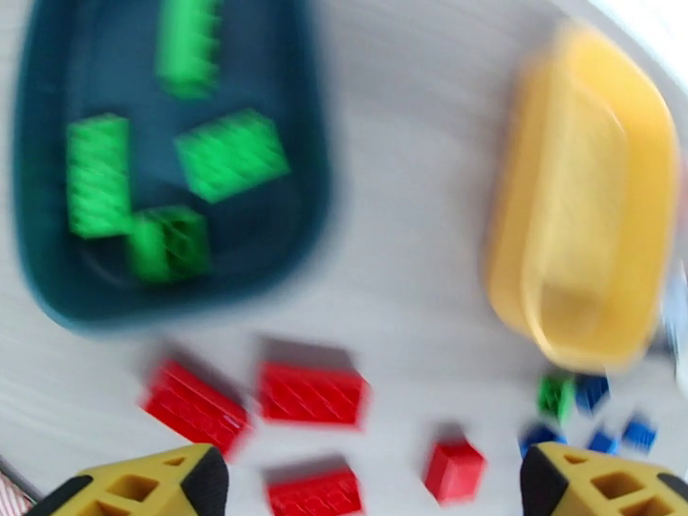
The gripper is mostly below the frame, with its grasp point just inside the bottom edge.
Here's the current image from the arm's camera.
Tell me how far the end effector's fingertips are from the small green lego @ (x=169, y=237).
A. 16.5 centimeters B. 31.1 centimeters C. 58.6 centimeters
A
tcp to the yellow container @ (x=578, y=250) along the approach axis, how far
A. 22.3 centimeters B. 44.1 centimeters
A
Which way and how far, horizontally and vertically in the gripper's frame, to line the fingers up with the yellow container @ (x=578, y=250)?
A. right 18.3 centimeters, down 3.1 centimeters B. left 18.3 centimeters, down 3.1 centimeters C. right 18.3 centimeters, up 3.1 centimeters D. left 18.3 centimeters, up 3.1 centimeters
A
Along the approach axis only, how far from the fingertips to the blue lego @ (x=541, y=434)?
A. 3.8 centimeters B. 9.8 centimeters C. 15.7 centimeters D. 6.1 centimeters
C
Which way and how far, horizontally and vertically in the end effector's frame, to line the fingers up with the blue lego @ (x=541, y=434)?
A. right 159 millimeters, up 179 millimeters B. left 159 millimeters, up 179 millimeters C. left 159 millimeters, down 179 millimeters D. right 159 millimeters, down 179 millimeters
D
